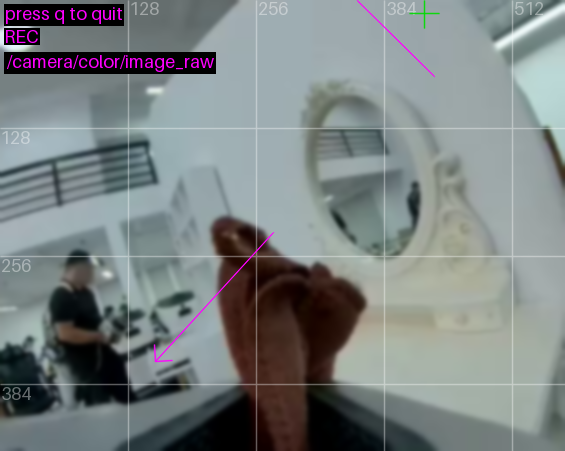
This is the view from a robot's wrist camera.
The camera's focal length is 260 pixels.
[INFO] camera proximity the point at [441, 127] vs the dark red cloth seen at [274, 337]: The dark red cloth seen at [274, 337]
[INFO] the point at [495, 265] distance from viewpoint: 532 mm
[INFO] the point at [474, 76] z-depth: 501 mm
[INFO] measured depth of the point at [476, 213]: 573 mm
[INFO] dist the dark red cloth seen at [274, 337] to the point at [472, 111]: 709 mm
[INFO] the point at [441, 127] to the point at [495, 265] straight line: 371 mm
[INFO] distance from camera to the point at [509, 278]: 497 mm
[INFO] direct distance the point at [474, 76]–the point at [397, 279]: 608 mm
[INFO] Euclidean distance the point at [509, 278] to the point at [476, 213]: 176 mm
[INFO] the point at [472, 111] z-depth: 529 mm
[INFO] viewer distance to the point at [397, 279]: 792 mm
